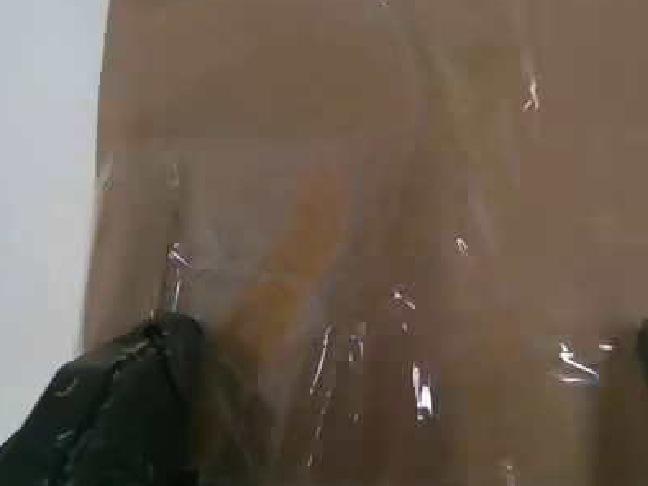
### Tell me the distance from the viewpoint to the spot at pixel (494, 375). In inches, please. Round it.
4 inches.

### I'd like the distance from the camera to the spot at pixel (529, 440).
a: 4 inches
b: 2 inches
a

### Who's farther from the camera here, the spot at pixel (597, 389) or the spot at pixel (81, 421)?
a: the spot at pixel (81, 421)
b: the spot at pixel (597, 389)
b

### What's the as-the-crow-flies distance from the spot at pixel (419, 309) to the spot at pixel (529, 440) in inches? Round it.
1 inch.

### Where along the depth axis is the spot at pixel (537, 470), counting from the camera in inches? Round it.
4 inches.

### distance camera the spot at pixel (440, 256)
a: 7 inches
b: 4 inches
b

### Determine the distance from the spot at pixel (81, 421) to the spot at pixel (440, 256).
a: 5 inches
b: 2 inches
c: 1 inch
b

